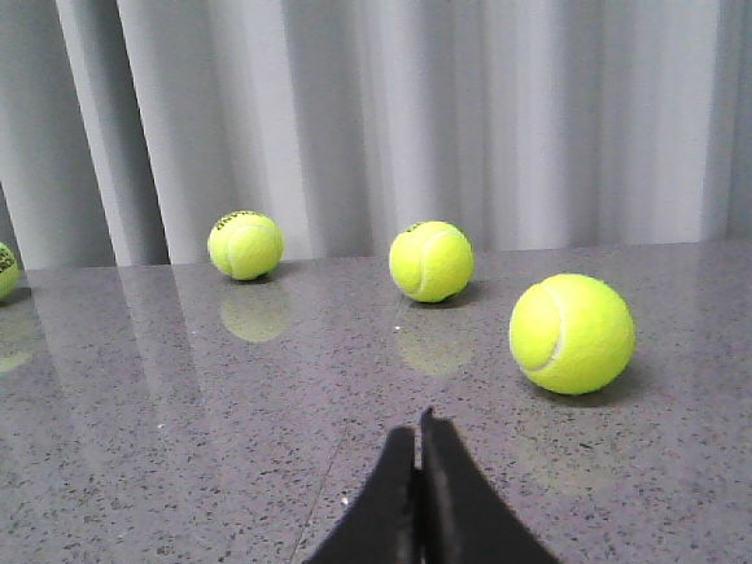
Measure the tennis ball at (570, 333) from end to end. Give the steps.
Physical span ≈ 6.5 cm
Opposite edges: (510, 333), (634, 333)
Span in the image = 634 − 510 = 124 px
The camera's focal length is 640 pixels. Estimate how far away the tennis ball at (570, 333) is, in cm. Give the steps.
Depth = focal length × physical span / span in the image = 640 × 6.5 / 124 = 33.5 cm
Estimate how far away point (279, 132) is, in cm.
64.4
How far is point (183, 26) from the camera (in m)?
0.639
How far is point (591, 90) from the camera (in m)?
0.626
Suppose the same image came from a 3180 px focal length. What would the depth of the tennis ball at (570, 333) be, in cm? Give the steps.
Depth = focal length × physical span / span in the image = 3180 × 6.5 / 124 = 166.7 cm
